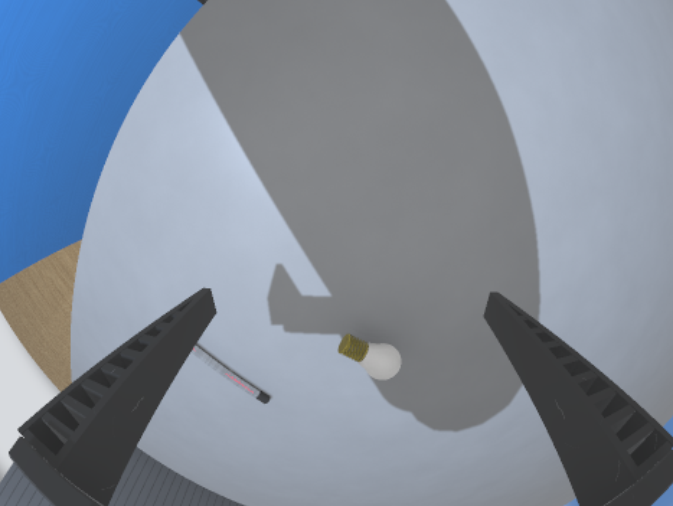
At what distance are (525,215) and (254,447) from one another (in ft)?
1.075

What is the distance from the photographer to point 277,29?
0.107 meters

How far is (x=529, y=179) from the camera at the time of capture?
0.126 meters

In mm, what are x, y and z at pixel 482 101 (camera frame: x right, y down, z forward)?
(77, -81, 114)

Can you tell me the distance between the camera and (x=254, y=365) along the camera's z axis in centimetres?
18.4

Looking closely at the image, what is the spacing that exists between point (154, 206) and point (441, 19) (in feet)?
0.665

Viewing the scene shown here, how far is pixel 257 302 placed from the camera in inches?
6.45

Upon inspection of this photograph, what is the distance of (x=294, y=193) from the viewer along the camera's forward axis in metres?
0.139

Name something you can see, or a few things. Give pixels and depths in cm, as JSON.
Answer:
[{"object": "pencil", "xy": [229, 375], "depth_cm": 18.2}, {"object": "bulb", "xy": [372, 356], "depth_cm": 15.1}]

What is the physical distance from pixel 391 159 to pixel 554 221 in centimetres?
11.5

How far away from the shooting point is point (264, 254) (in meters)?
0.152

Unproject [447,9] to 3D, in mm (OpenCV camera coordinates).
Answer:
(59, -134, 96)

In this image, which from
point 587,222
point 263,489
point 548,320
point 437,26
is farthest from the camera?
point 263,489

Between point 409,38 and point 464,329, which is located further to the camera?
point 464,329

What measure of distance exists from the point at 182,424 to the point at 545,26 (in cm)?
48.1

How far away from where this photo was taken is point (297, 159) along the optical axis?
5.23 inches

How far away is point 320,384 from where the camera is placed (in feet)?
0.612

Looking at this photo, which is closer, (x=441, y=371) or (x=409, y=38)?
(x=409, y=38)
